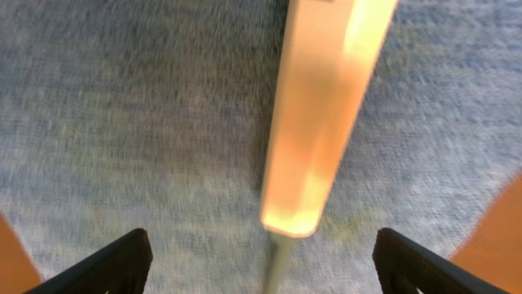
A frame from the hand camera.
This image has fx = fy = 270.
[INFO] the blue cloth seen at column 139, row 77 up/down offset (gripper frame): up 0.050 m
[INFO] approach-axis distance from the gripper tips to the blue cloth: 0.048 m
[INFO] L/R of the blue cloth w.r.t. gripper: left
